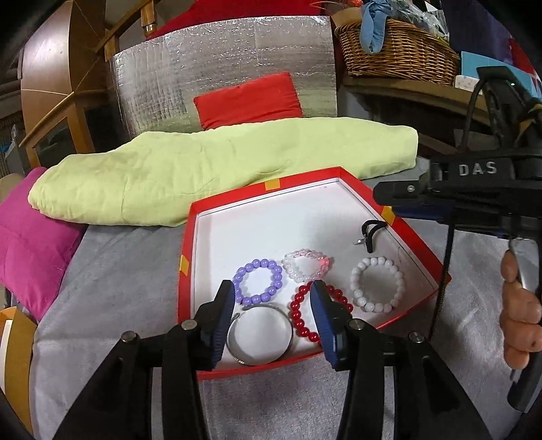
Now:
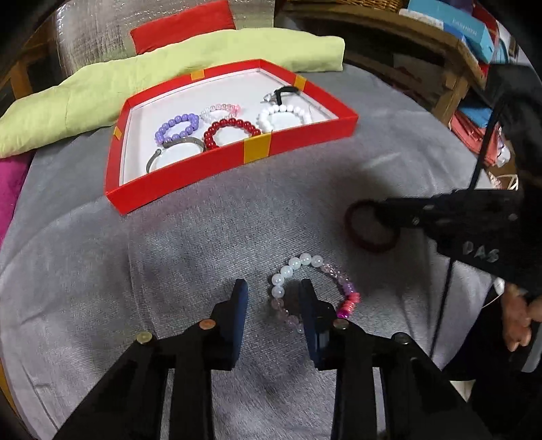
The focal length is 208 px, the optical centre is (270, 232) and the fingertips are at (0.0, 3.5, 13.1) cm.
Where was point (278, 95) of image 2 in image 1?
[368, 240]
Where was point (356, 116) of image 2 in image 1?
[450, 279]
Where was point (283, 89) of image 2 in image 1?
[370, 222]
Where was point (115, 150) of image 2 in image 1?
[183, 294]
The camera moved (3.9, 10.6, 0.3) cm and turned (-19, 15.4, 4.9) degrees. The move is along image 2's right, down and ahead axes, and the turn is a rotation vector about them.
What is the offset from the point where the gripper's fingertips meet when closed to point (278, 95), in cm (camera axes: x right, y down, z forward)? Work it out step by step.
Match in image 1: (368, 240)
Lens distortion: too large to triangulate
Depth: about 23.4 cm
Right of the camera: about 1.1 cm
Down from the camera: about -18.2 cm
Offset = (right, down, depth) - fingertips = (1.1, -18.2, 23.4) - (0.0, 3.5, 13.1) = (1.1, -21.7, 10.3) cm
Would the fingertips close on that exact spot? no
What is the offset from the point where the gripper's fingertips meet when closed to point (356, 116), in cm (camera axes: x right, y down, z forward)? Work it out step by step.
Match in image 1: (450, 279)
Lens distortion: too large to triangulate
Depth: about 19.3 cm
Right of the camera: about 9.7 cm
Down from the camera: about -13.1 cm
Offset = (right, down, depth) - fingertips = (9.7, -13.1, 19.3) - (0.0, 3.5, 13.1) = (9.7, -16.6, 6.2) cm
Would the fingertips close on that exact spot? no
